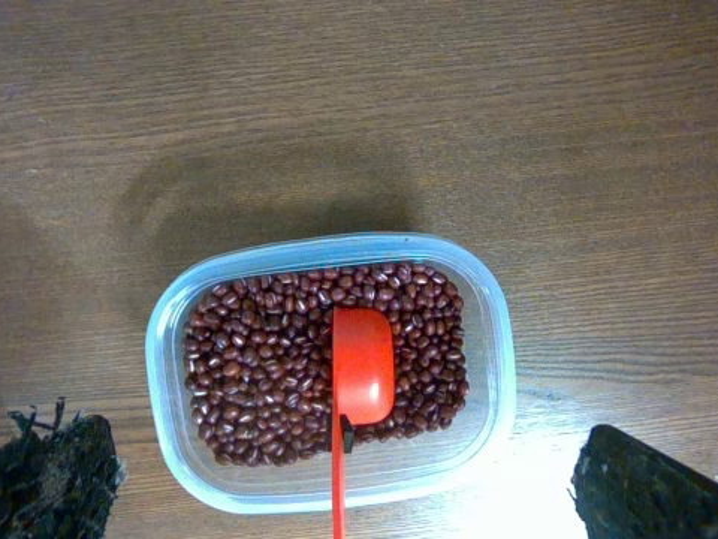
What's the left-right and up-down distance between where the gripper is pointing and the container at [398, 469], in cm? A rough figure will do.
Right: 2 centimeters and down: 11 centimeters
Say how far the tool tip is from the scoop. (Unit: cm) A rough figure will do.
Roughly 13 centimeters
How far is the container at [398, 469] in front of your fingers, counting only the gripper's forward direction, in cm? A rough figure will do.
Roughly 10 centimeters
